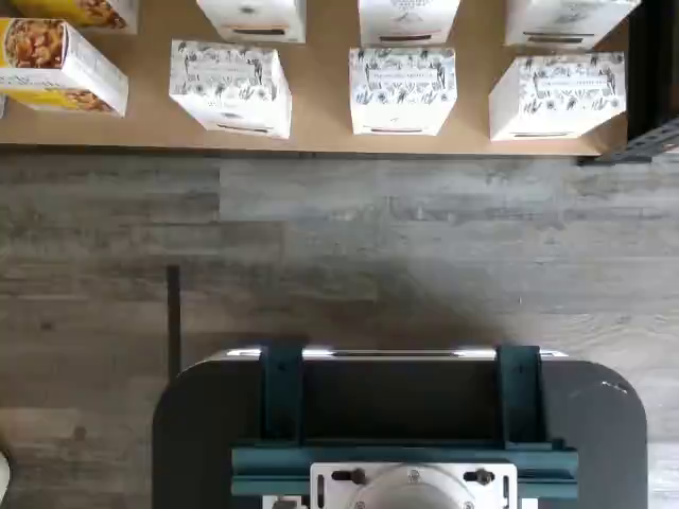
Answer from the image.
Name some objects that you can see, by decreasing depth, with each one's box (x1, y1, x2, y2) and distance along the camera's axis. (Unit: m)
1. white patterned box: [170, 40, 292, 139]; 0.745 m
2. white patterned box: [349, 48, 457, 136]; 0.743 m
3. white patterned box: [489, 53, 626, 140]; 0.735 m
4. yellow cereal box: [0, 18, 128, 117]; 0.733 m

